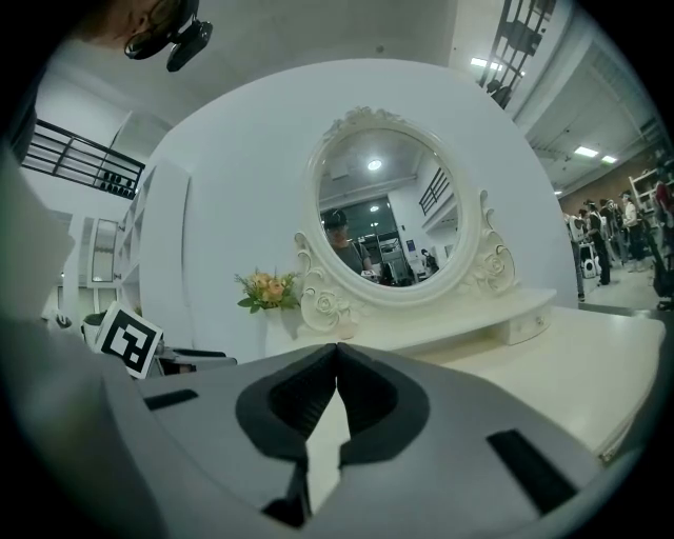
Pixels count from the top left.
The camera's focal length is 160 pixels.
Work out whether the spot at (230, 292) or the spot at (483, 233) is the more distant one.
The spot at (230, 292)
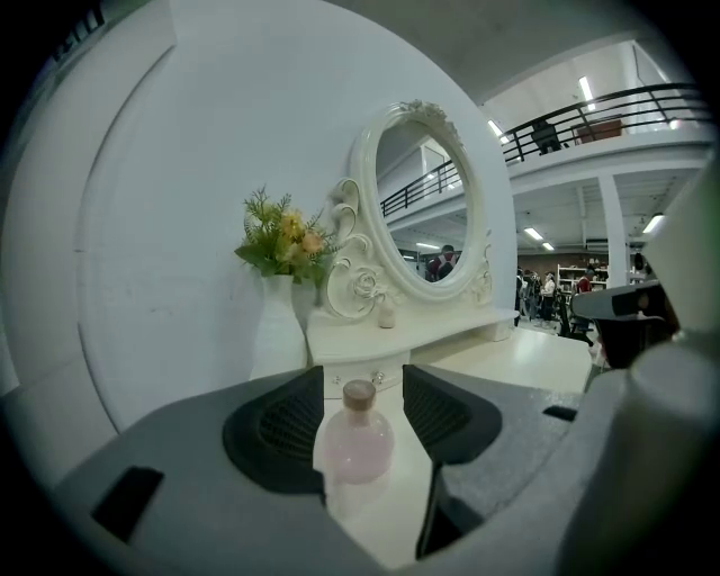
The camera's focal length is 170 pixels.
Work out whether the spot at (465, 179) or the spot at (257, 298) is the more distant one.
The spot at (465, 179)
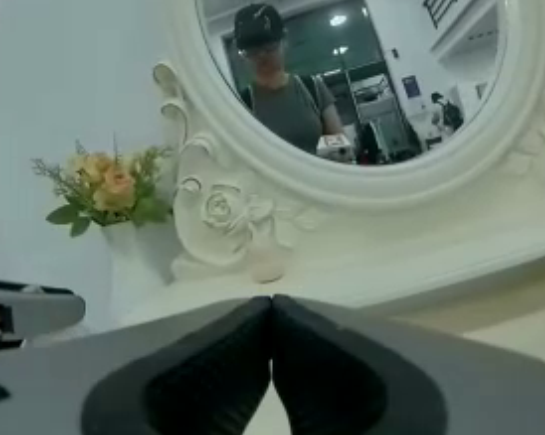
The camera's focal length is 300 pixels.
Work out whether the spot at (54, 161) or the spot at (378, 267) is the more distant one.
The spot at (54, 161)
